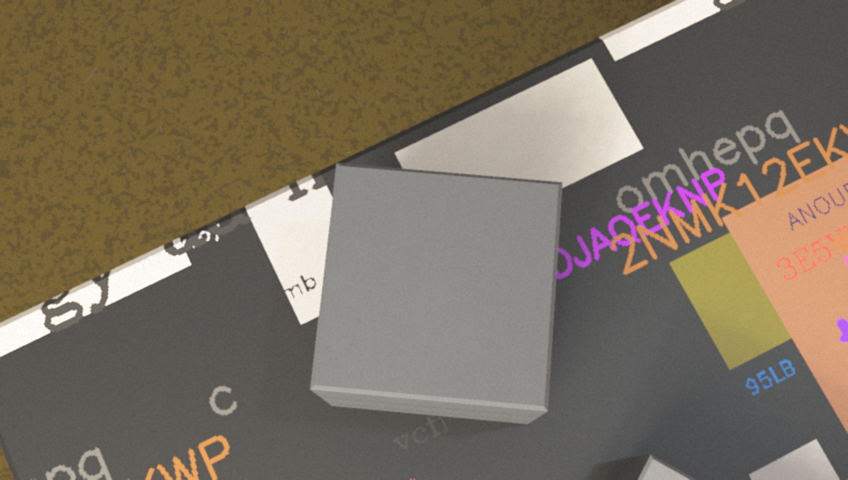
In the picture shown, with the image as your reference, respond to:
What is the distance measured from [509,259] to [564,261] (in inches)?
2.12

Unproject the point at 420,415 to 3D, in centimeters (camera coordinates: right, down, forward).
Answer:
(-0.1, 4.5, 26.4)

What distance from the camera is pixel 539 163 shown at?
0.28 metres

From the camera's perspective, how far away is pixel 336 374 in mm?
217

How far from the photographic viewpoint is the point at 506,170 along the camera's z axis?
27.8 centimetres

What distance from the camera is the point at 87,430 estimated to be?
264 mm

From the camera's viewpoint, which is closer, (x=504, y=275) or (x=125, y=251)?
(x=504, y=275)

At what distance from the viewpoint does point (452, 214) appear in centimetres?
22.4

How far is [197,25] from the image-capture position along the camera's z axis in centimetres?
105.8

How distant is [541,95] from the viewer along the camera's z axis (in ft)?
0.93

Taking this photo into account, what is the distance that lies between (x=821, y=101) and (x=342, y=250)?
14.4 cm

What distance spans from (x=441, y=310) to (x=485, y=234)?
0.02 metres

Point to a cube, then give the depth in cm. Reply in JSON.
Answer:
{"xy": [438, 294], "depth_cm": 22.0}

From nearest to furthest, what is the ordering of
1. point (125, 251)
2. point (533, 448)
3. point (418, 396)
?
point (418, 396) < point (533, 448) < point (125, 251)

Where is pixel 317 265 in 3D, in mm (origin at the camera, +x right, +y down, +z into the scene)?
(-28, 7, 273)

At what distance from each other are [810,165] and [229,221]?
0.16 metres

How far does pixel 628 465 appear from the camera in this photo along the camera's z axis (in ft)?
0.84

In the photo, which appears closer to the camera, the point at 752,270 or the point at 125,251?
the point at 752,270
